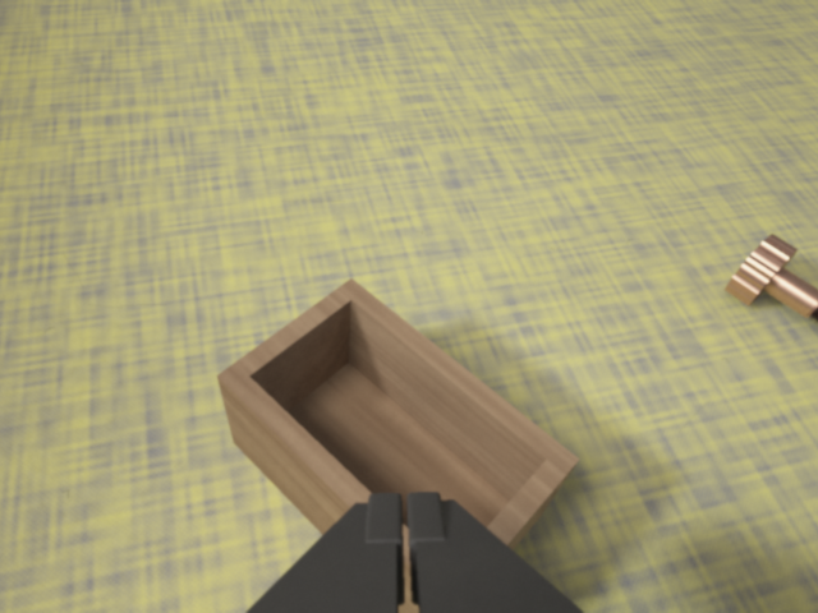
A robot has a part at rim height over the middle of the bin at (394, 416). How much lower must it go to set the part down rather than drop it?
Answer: ~0.036 m
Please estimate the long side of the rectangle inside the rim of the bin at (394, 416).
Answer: ~0.076 m
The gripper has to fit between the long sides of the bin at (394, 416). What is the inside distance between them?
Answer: ~0.041 m
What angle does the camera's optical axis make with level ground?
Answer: ~52 degrees
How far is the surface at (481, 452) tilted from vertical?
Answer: ~0 degrees
